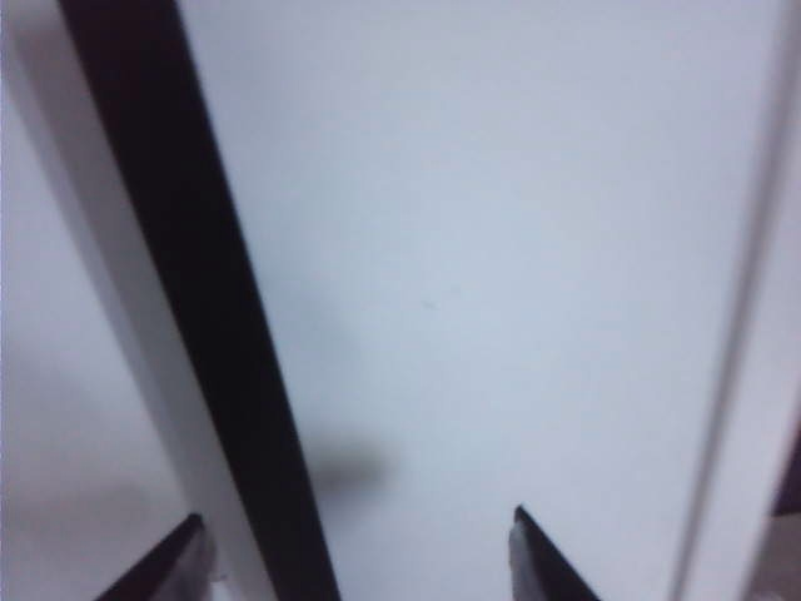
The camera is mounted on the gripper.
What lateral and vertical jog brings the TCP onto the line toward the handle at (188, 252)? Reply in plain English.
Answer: The offset is 3.0 cm left and 3.9 cm up.
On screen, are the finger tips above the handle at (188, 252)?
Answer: No.
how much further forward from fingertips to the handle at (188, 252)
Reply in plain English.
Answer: 2.6 cm forward.
